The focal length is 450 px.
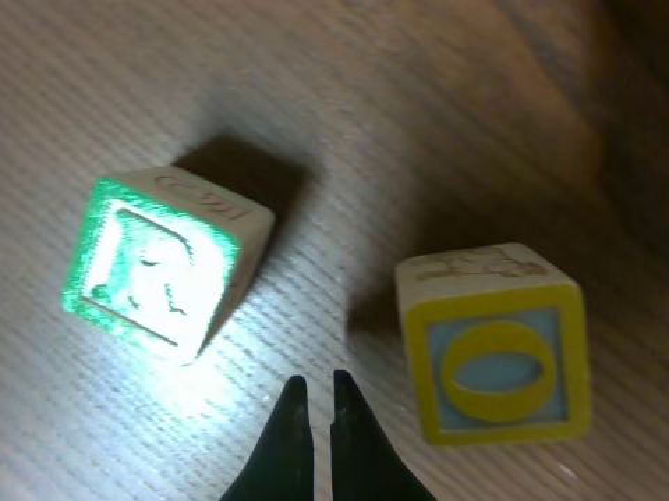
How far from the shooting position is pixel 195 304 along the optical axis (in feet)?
0.277

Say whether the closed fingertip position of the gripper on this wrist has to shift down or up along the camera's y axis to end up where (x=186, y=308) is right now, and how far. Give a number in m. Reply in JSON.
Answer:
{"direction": "up", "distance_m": 0.023}

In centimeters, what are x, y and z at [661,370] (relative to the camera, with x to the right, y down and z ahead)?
(7.6, 2.8, 11.0)

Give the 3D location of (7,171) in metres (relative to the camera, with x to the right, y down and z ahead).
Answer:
(-0.086, -0.021, 0.113)

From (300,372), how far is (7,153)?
9.5 centimetres

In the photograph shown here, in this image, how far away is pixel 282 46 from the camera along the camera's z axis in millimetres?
100

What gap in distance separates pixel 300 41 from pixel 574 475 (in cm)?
12.6

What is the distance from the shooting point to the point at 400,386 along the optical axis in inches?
4.61

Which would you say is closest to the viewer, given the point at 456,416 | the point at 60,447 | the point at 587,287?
the point at 456,416

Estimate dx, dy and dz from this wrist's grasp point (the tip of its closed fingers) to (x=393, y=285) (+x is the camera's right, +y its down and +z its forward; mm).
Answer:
(20, -26, 16)

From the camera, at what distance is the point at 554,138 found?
0.328ft

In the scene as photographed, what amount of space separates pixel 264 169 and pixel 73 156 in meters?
0.050

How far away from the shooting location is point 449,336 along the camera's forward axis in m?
0.082

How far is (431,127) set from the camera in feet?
0.334

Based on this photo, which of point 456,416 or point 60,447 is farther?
point 60,447

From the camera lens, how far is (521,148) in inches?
3.98

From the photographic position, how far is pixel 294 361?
0.387ft

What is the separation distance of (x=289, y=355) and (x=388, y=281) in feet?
0.107

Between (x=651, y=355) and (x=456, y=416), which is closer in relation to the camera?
(x=456, y=416)

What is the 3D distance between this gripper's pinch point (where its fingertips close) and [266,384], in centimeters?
2.9

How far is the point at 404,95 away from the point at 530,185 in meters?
0.034

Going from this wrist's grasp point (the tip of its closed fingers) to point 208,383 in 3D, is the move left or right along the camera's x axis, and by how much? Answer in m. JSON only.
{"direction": "left", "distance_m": 0.029}

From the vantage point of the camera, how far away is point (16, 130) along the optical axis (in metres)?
0.110

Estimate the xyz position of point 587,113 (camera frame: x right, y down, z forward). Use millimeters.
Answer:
(53, -29, 98)

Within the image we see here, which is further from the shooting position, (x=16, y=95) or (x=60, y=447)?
(x=60, y=447)

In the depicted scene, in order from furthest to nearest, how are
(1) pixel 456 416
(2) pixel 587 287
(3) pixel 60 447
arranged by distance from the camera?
(3) pixel 60 447 → (2) pixel 587 287 → (1) pixel 456 416
